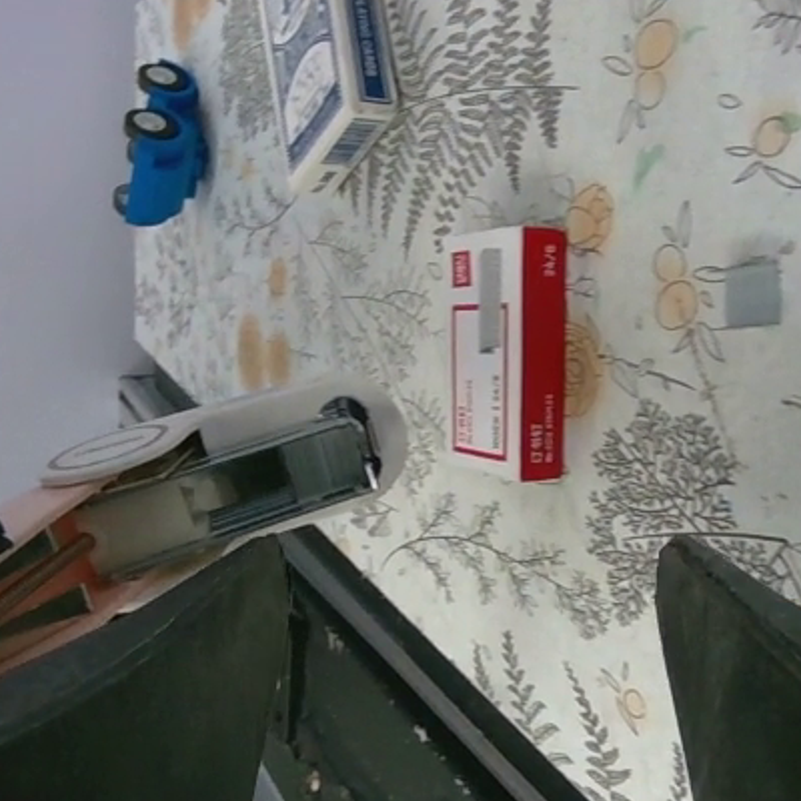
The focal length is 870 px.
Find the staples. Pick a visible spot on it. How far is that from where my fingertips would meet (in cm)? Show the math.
Where the fingertips would meet: pixel (470, 555), depth ≈ 14.9 cm
Staples: pixel (753, 293), depth ≈ 18.3 cm
Ahead = object depth - fingertip depth = 18.3 - 14.9 = 3.4 cm
Right of the fingertips ≈ 6.0 cm
Down from the fingertips ≈ -5.1 cm
Distance = √(ahead² + right² + down²) = √(3.4² + 6.0² + (-5.1)²) = 8.6 cm
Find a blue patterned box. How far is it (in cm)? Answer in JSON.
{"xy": [329, 39], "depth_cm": 29.8}
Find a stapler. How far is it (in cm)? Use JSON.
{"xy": [219, 489], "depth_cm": 16.1}
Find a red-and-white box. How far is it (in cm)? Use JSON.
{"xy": [511, 353], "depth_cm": 23.2}
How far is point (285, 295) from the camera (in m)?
0.402
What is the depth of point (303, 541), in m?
0.413
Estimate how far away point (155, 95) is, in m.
0.471
